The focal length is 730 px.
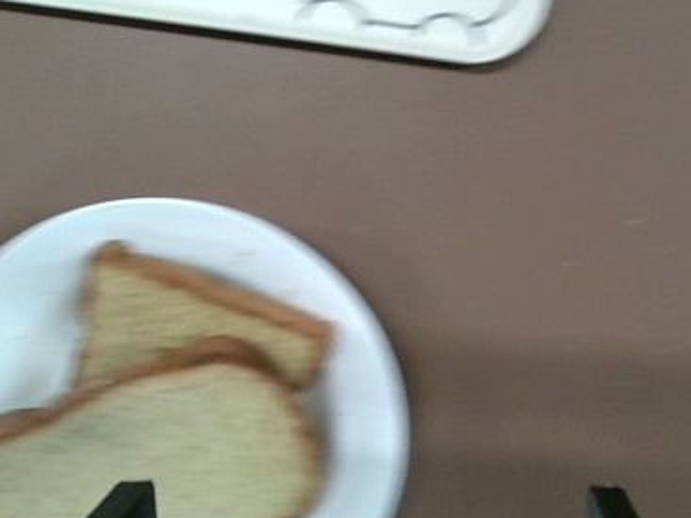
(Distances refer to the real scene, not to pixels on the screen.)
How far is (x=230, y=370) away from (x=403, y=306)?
9.5 centimetres

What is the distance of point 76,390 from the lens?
0.345 meters

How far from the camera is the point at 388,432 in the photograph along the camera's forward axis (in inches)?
13.90

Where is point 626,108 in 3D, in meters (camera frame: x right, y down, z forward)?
(0.140, -0.075, 0.350)

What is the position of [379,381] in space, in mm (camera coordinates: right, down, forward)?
(17, 58, 349)

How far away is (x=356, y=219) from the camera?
1.220 feet

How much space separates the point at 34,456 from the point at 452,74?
26.3 centimetres

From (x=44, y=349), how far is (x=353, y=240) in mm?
161

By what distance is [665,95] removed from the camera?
34.7 cm

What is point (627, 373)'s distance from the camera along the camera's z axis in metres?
0.368

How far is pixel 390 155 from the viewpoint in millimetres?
365

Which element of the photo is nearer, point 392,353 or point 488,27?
point 488,27

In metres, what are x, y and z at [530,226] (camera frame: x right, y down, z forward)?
(0.094, -0.016, 0.363)

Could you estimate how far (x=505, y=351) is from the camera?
1.226 feet

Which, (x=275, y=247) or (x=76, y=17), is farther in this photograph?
(x=76, y=17)

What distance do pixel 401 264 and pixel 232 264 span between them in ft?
0.276

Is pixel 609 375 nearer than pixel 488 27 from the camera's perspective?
No

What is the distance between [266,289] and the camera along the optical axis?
35.5cm

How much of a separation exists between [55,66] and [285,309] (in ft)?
0.551

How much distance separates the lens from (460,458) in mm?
384

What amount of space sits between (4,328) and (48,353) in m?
0.023
